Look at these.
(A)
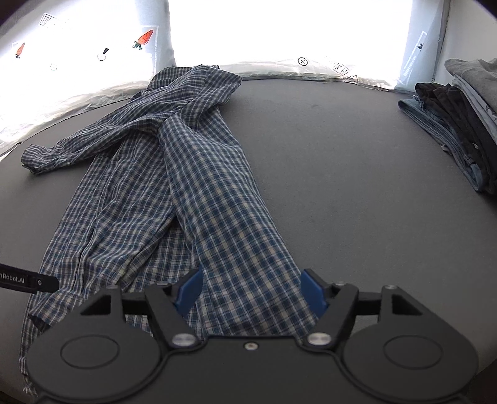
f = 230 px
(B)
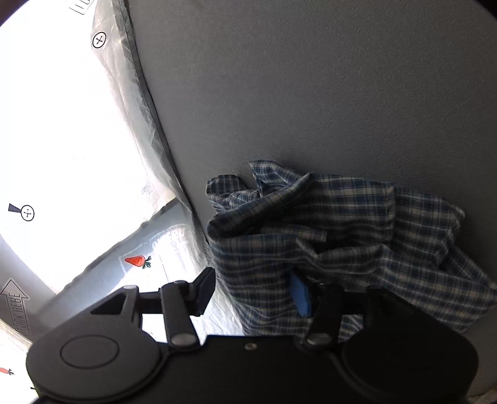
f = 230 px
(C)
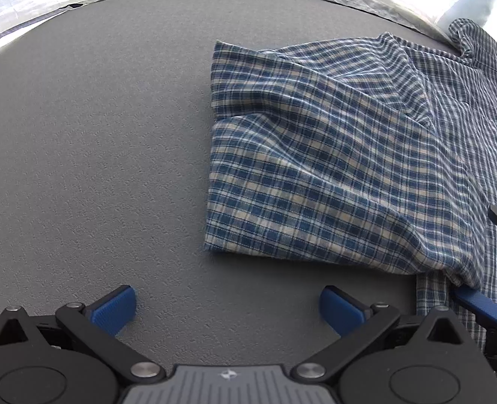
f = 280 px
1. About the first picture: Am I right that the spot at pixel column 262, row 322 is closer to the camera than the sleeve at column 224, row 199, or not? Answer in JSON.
{"value": true}
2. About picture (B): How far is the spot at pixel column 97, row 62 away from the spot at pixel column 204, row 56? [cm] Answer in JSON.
{"value_cm": 24.0}
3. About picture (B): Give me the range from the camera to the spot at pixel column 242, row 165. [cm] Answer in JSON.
{"value_cm": 25.9}
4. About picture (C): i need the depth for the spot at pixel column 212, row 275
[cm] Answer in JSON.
{"value_cm": 14.3}
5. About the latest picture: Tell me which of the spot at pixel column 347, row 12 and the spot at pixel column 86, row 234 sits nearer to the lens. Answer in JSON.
{"value": "spot at pixel column 86, row 234"}
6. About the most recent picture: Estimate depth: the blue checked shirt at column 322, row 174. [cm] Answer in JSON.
{"value_cm": 15.7}
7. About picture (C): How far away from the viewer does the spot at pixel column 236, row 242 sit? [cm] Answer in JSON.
{"value_cm": 14.0}
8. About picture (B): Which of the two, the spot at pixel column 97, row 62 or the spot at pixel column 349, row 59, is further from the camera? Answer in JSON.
{"value": "spot at pixel column 97, row 62"}
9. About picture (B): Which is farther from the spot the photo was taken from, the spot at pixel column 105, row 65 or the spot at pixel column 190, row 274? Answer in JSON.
{"value": "spot at pixel column 190, row 274"}
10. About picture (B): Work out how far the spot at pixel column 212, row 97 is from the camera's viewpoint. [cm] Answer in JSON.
{"value_cm": 22.4}
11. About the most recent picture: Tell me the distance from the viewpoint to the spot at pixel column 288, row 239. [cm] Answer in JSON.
{"value_cm": 13.9}
